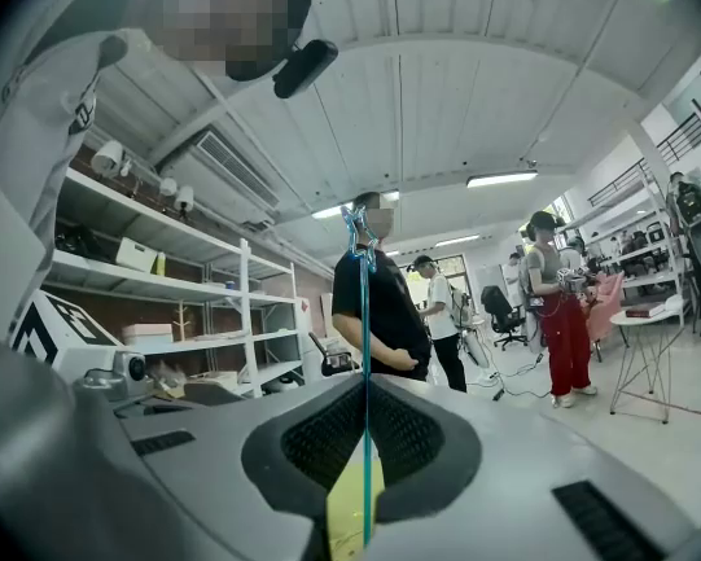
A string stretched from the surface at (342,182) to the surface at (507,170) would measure 2.72 m.
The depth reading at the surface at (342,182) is 2.55 m.
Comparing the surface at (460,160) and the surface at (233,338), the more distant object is the surface at (460,160).
